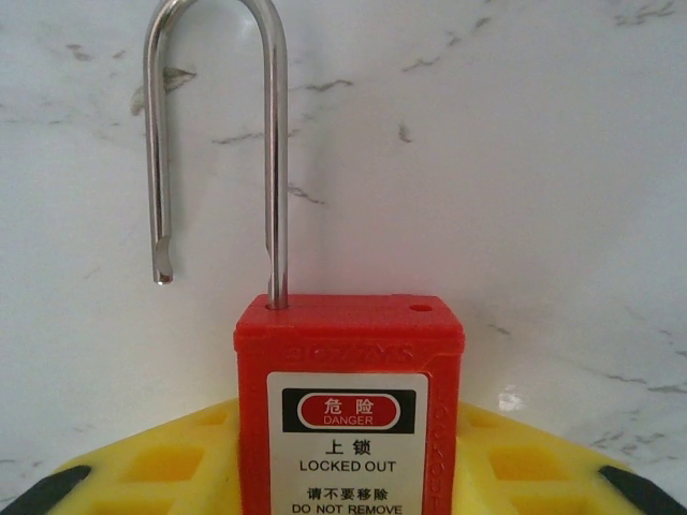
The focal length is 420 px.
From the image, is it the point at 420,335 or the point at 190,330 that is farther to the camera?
the point at 190,330

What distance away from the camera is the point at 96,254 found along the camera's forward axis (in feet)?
0.29

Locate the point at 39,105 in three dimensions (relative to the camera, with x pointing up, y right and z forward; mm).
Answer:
(31, -61, 84)

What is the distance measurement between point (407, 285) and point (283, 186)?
0.108 ft

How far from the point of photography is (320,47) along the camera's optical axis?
0.08m

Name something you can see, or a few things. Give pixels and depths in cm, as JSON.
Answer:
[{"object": "safety padlock", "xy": [349, 409], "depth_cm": 7.1}]

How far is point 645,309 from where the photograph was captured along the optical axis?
0.09 meters

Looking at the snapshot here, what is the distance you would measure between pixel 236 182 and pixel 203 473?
5.3 cm

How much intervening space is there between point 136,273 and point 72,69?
42mm

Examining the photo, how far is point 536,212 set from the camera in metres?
0.09

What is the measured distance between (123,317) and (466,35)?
0.299 feet

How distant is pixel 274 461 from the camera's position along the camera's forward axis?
2.89 inches

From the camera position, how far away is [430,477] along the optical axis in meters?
0.07

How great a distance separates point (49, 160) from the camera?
0.282ft

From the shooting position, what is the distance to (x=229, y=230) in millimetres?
88

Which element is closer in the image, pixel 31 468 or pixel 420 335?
pixel 420 335

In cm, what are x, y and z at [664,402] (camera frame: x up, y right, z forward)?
(-3.2, 7.2, 9.3)

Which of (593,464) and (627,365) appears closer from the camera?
(593,464)
